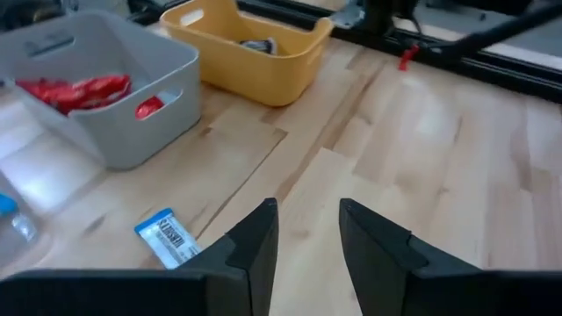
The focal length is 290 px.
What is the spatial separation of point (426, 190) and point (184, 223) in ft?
0.792

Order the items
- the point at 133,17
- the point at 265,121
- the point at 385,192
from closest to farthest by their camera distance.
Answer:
the point at 385,192 → the point at 265,121 → the point at 133,17

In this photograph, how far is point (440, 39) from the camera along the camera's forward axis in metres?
0.496

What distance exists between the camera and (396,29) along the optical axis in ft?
1.703

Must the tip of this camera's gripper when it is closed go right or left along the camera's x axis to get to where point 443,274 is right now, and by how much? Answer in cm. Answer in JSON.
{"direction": "right", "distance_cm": 2.1}

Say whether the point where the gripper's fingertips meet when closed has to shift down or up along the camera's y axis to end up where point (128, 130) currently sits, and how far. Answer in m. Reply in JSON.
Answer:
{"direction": "up", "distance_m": 0.047}

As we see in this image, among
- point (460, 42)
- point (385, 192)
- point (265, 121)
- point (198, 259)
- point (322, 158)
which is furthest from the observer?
point (460, 42)

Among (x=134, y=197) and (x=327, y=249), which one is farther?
(x=134, y=197)

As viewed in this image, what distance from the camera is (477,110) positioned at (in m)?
0.397

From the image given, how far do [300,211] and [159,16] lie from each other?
0.482 meters

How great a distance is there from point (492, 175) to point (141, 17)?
58.9 cm

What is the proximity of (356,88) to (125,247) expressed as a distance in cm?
34.9

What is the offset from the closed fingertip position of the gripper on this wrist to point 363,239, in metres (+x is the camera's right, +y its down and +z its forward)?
(0.013, 0.003, -0.029)

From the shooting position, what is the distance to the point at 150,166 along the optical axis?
295mm

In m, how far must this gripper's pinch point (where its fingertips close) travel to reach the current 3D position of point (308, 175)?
0.189

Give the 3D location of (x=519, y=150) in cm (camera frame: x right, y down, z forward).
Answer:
(28.9, -1.2, 34.4)

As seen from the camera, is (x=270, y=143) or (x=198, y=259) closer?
(x=198, y=259)

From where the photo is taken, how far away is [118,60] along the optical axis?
388 millimetres

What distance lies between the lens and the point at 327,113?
0.371 metres

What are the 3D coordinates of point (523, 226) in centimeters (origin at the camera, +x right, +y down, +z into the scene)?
(23.2, 6.3, 27.1)

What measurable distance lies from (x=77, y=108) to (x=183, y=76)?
0.126 metres

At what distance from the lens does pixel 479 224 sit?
0.269 m

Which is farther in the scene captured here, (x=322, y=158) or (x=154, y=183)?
(x=322, y=158)

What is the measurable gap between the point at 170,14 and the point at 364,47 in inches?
12.71

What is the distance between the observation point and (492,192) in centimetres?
29.7

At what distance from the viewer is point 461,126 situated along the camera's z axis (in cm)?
37.0

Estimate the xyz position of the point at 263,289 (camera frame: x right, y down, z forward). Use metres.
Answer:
(-0.005, 0.034, 0.074)
